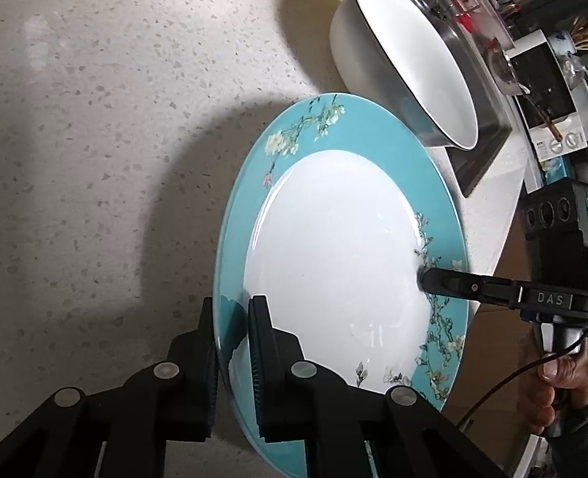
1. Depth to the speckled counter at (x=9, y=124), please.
~0.091 metres.
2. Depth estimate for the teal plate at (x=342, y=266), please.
~0.160 metres.
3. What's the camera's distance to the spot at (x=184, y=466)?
~0.119 metres.
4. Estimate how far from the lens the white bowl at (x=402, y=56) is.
~0.265 metres.
